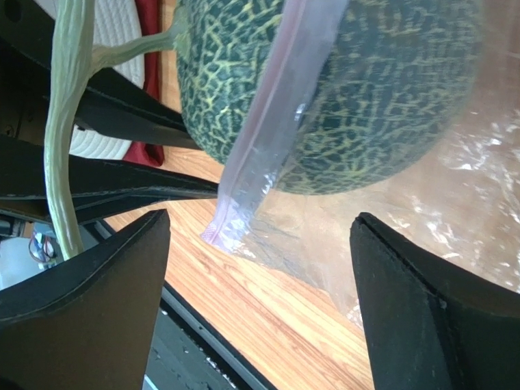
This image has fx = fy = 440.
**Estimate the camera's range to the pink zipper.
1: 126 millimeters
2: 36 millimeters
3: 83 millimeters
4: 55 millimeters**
1

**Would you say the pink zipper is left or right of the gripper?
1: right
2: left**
1

